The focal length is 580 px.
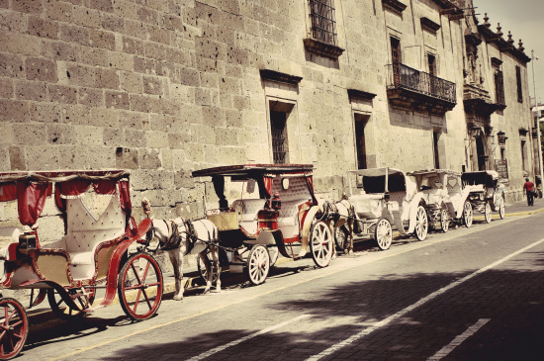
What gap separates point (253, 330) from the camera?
22.4 ft

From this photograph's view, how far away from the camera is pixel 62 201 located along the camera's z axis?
8.31 meters

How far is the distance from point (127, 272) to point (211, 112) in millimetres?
7529

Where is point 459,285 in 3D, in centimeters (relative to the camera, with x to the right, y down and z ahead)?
(280, 156, 864)

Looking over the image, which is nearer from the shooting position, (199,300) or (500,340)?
(500,340)

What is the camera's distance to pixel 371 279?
9.96 metres

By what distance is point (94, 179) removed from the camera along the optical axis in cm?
777

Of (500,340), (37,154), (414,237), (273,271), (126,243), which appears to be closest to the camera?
(500,340)

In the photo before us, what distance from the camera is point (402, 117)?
83.0 ft

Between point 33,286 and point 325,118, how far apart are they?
14.2m

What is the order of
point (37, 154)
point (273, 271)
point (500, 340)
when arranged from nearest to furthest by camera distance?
point (500, 340), point (37, 154), point (273, 271)

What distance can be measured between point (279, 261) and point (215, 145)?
343 centimetres

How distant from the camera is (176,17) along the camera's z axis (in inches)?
546

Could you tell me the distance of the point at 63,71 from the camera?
11.2 meters

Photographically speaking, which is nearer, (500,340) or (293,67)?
(500,340)

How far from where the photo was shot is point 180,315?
8321 millimetres

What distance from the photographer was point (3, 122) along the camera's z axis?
1015 centimetres

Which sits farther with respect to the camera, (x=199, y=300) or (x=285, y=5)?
(x=285, y=5)

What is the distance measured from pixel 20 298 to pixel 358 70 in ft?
51.5

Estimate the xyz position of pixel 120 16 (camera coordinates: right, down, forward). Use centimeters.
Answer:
(-326, -352, 1246)

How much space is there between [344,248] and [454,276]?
18.3ft

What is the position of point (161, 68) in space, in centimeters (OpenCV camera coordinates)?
(-253, -256, 1331)

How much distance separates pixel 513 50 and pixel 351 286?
128 ft
